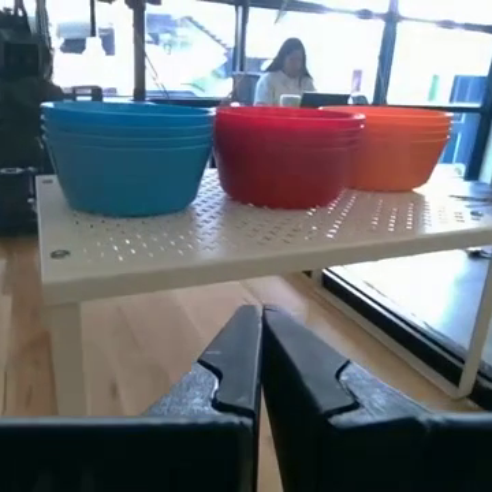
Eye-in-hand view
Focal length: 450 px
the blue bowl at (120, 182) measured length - 90 mm
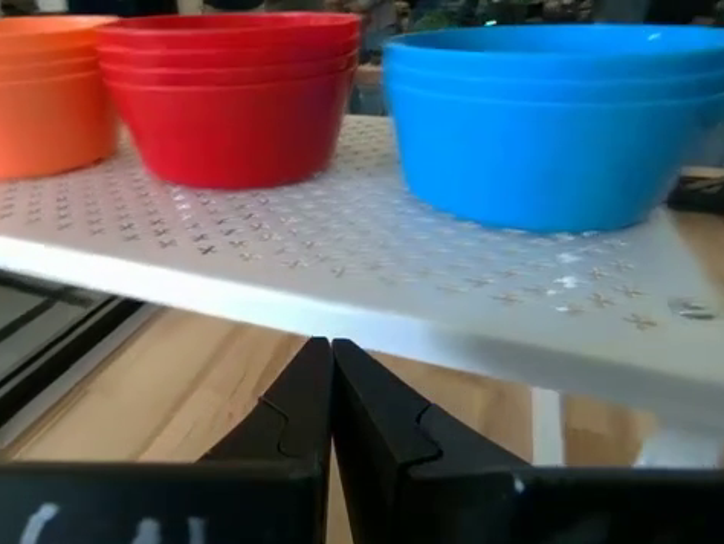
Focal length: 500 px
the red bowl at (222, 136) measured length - 93 mm
